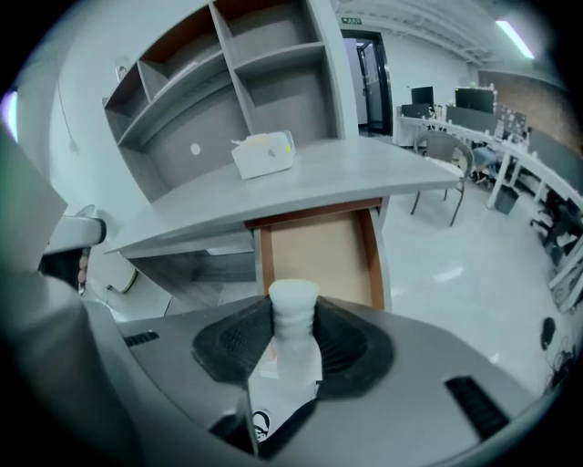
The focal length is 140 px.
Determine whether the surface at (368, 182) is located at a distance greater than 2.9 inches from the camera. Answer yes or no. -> Yes
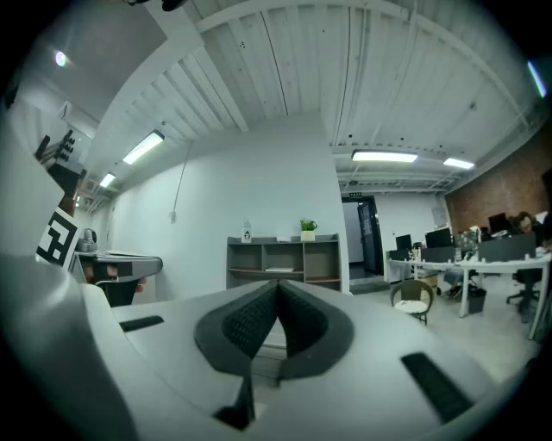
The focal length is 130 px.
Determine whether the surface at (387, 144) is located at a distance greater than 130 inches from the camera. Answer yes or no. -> No
